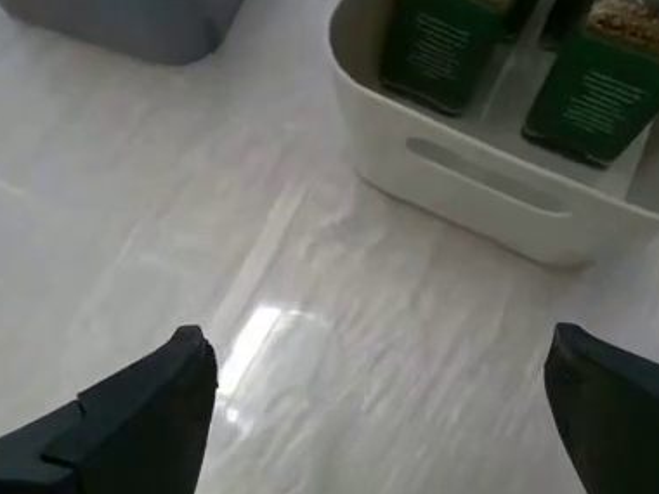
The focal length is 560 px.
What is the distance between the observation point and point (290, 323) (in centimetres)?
23.7

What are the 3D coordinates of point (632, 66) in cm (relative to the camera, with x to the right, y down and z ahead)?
(10.2, -6.1, 19.1)

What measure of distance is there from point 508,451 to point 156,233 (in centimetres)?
17.4

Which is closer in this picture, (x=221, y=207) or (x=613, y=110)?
(x=613, y=110)

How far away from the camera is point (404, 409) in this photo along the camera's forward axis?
0.23m

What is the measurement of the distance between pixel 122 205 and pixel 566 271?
198 mm

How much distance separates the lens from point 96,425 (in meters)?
0.07

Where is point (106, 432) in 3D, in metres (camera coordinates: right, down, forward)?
(-0.026, 0.022, 0.064)

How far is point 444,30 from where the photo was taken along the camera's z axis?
205mm

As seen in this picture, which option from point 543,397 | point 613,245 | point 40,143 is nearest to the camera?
point 613,245

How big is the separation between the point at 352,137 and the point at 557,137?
94mm

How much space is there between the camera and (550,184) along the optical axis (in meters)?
0.17

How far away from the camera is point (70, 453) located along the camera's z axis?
0.06m

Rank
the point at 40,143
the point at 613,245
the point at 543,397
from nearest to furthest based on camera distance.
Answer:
the point at 613,245, the point at 543,397, the point at 40,143

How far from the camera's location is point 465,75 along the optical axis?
0.732ft

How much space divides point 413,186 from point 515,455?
0.374ft

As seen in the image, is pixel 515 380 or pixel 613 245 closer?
pixel 613 245

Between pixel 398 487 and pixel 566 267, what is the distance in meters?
0.12

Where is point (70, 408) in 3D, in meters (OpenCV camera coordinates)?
(-0.033, 0.021, 0.071)

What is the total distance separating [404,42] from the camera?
224 mm

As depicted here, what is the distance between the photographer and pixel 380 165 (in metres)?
0.22

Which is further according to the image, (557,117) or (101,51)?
(101,51)

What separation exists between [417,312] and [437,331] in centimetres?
1.2
